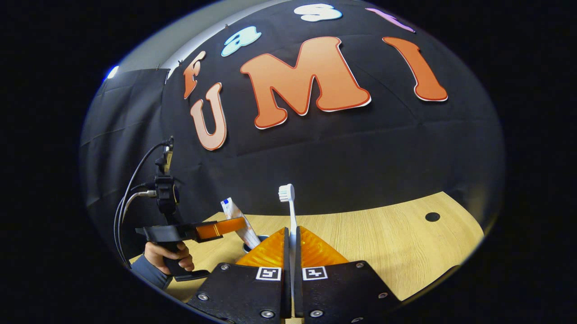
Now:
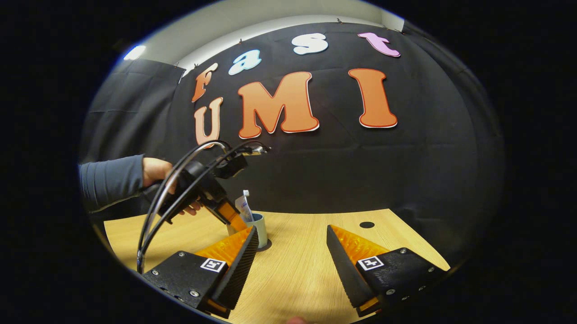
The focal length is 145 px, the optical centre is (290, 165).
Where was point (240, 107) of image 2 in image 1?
[249, 88]
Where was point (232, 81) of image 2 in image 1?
[229, 62]
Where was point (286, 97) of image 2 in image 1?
[314, 65]
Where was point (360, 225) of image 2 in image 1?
[426, 218]
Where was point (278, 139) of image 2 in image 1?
[315, 122]
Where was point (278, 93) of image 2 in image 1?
[301, 61]
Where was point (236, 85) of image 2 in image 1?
[235, 64]
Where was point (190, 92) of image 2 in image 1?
[180, 88]
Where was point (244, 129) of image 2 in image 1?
[261, 115]
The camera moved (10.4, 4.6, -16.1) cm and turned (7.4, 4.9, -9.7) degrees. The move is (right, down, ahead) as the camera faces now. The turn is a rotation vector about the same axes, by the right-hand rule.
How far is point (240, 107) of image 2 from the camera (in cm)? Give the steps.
In image 1: (249, 88)
Lens distortion: too large to triangulate
Estimated depth ≈ 60.0 cm
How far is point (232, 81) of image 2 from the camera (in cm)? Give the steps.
In image 1: (229, 62)
Lens distortion: too large to triangulate
Estimated depth ≈ 60.5 cm
